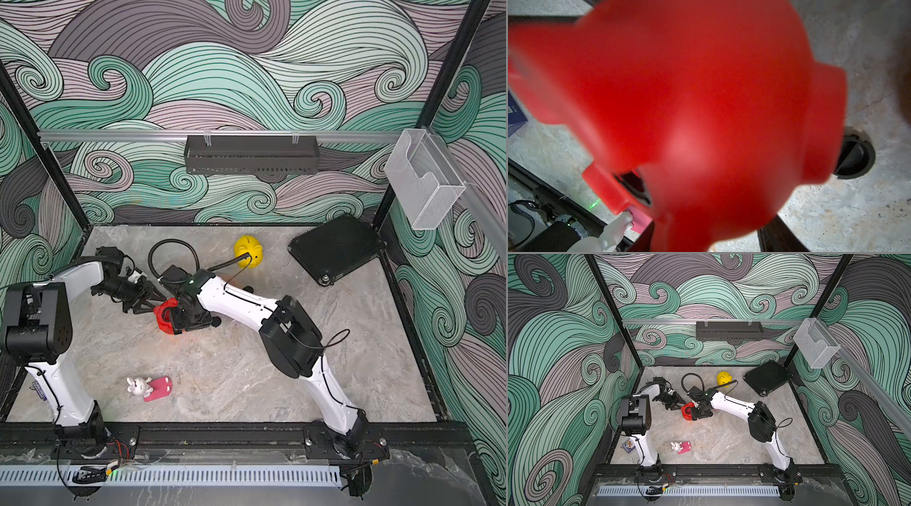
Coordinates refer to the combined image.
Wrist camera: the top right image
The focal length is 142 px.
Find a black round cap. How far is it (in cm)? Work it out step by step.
Location: (854, 156)
Opposite edges: (850, 179), (861, 140)
Span in pixels = √((861 − 850)² + (179 − 140)²) = 41 px
Physical span ≈ 3.1 cm
Distance from the camera = focal length × physical span ÷ span in pixels = 142 × 3.1 ÷ 41 = 10.7 cm
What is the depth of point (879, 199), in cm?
12.1
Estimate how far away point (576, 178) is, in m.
0.231
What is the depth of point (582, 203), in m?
0.249
